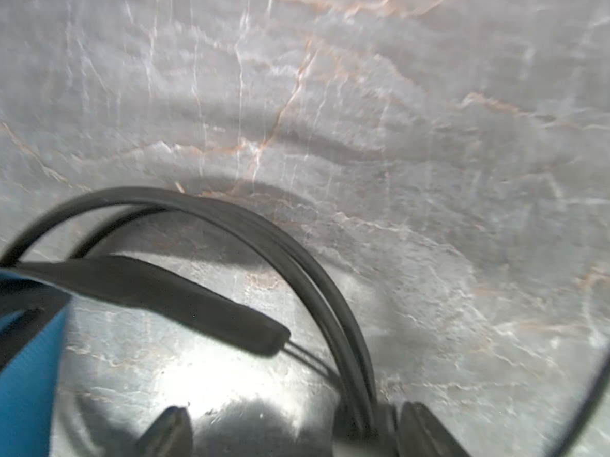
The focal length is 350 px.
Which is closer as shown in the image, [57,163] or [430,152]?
[430,152]

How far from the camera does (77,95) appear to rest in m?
0.166

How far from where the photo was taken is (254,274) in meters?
0.159

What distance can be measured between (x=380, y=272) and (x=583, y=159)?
87mm

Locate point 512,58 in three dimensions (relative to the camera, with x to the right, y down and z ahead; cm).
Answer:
(8.0, -6.2, 13.7)

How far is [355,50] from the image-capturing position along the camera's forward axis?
5.71 inches

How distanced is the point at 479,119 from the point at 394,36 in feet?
0.153

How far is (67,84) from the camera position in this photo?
166 mm

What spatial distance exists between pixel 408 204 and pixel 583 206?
0.065 metres

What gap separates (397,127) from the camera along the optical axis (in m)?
0.145

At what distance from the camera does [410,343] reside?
0.150 meters

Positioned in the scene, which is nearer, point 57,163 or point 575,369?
point 575,369

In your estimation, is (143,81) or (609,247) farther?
(143,81)

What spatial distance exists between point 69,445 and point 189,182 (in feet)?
0.484

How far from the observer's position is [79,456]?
0.180m

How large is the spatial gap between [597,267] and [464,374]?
64mm

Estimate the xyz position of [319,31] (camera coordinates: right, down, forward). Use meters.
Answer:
(0.006, -0.078, 0.147)

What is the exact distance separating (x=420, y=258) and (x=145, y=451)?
0.378 feet

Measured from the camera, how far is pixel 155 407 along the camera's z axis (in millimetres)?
171

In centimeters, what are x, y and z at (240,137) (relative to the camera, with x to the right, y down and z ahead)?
(-2.9, -3.9, 15.5)

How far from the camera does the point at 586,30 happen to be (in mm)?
133
